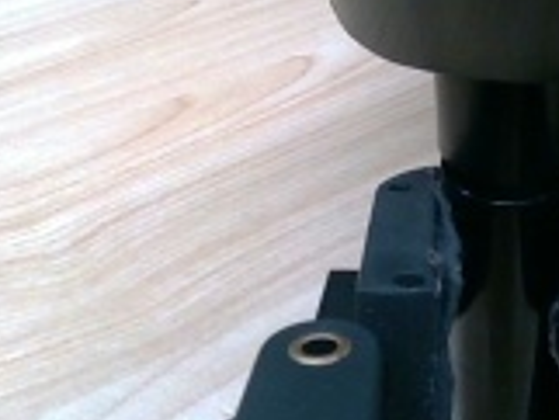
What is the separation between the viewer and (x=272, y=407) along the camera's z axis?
0.066 metres

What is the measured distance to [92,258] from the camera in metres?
0.197

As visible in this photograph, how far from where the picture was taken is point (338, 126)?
22.1cm

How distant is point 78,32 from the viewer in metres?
0.285

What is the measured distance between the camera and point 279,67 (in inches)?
9.84

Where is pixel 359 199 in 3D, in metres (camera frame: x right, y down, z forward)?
(0.021, -0.003, 0.197)

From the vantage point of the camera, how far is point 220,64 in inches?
10.09

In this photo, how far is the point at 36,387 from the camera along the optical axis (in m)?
0.172

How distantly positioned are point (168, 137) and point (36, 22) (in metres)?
0.098

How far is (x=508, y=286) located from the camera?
0.092 meters

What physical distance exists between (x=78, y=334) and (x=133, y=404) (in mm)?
26

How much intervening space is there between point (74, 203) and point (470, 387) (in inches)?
5.54

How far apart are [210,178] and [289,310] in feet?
0.179

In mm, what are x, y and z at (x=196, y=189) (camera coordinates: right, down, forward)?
(-21, -6, 211)

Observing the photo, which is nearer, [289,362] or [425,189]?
[289,362]

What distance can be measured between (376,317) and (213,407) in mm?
90

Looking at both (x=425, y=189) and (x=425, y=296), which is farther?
(x=425, y=189)

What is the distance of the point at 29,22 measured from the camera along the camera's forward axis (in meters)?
0.296

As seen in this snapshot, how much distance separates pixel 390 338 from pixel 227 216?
126mm

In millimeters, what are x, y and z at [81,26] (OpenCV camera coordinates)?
(-70, -67, 289)
